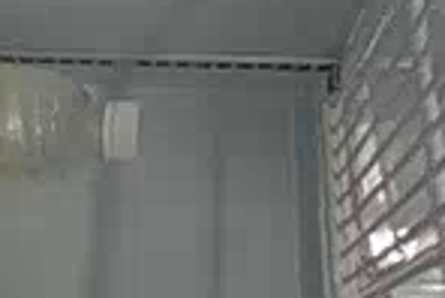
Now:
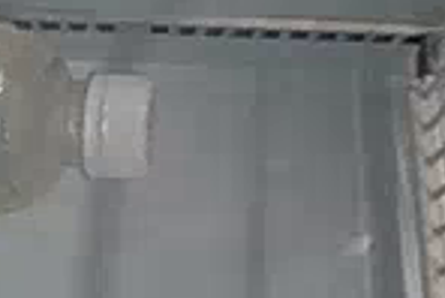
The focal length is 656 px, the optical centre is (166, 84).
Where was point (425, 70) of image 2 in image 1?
[333, 88]
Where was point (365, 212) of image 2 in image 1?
[292, 190]
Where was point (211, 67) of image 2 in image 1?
[182, 88]
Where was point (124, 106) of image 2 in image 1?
[126, 119]
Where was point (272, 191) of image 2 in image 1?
[226, 176]
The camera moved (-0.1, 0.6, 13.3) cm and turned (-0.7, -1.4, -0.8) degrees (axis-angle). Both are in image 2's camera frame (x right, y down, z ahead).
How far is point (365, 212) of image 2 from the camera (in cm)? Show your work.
Match in image 1: (292, 190)
Lens distortion: small
Corrected for the turn = (292, 190) rotated by (0.7, 1.4, 0.8) degrees = (307, 184)
Parallax in x = 307 - 365 = -58 px
Pixels from centre = 307 - 166 = 141 px
Depth = (focal length * move right - pixels from centre * move ahead) / parallax = (656 * (-0.1) - 141 * 13.3) / (-58) = (-65.6 - 1875.3) / (-58) = -1940.9 / (-58) = 33.5 cm
